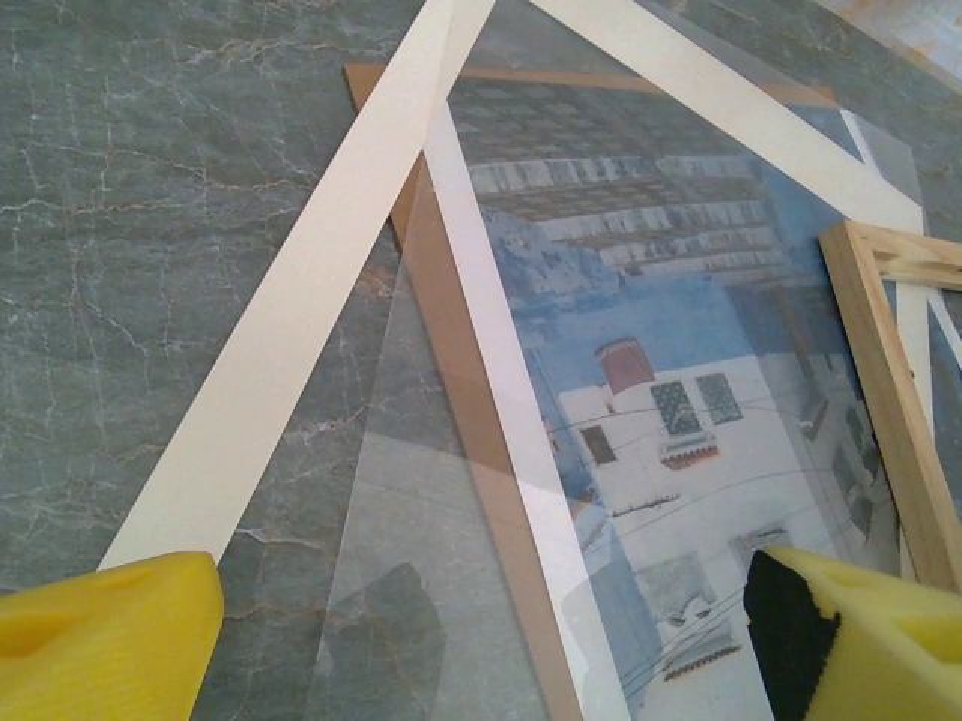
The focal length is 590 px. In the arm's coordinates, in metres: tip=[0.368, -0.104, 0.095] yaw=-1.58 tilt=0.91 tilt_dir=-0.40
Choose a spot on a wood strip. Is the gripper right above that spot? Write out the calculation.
Wood strip: pixel (917, 476)
Going straight down, the gripper lands at: (355, 585)
Error right in the image ~ 0.239 m
Error up in the image ~ 0.044 m
Image right, in the arm's axes = (cos(yaw), sin(yaw)) = (cos(-1.58), sin(-1.58)) = (-0.009, -1.000)
Image up, in the arm's axes = (-sin(yaw), cos(yaw)) = (1.000, -0.009)
Move = error right * image right + error up * image up = 0.239 * (-0.009, -1.000) + 0.044 * (1.000, -0.009) = (0.042, -0.239) m
Goal = tip + move = (0.368, -0.104) + (0.042, -0.239) = (0.410, -0.343) m
Distance to move = sqrt(0.042**2 + (-0.239)**2) = 0.243 m
Lined up (within 0.02 m)? 0.243 >= 0.02, so no
